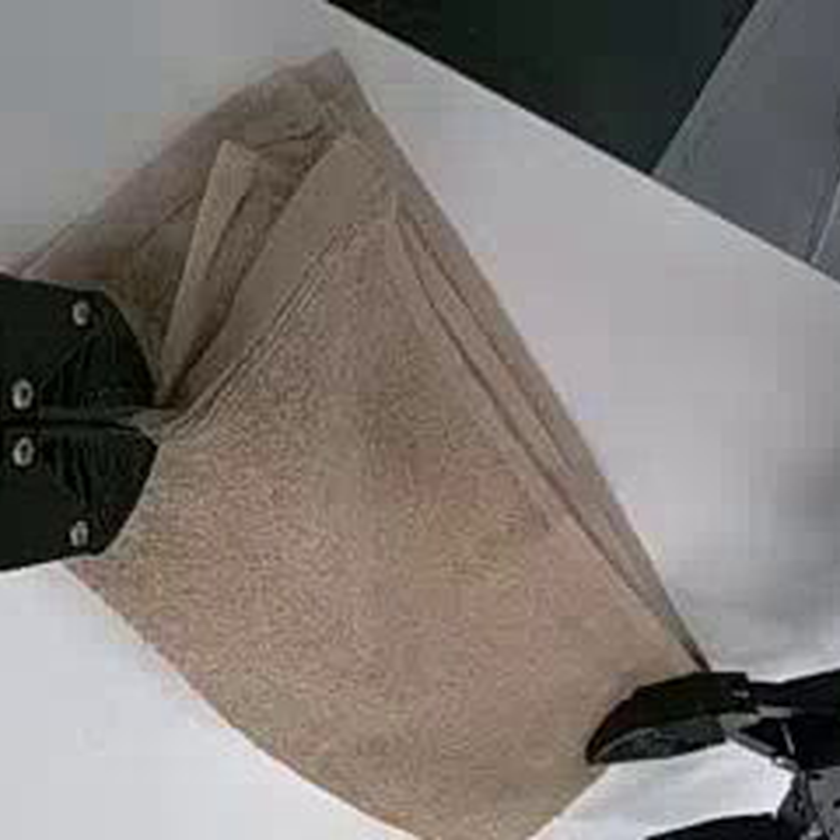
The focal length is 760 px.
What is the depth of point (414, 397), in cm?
28.1
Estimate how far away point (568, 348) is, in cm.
30.6
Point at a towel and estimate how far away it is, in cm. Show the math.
Location: (376, 568)
Edges: (137, 625), (533, 367)
Size in the image = sqrt((533 - 137)**2 + (625 - 367)**2) = 473 px
True size ~ 18.2 cm
Distance = focal length * true size / size in the image = 760 * 18.2 / 473 = 29.2 cm
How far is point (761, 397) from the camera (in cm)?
34.8
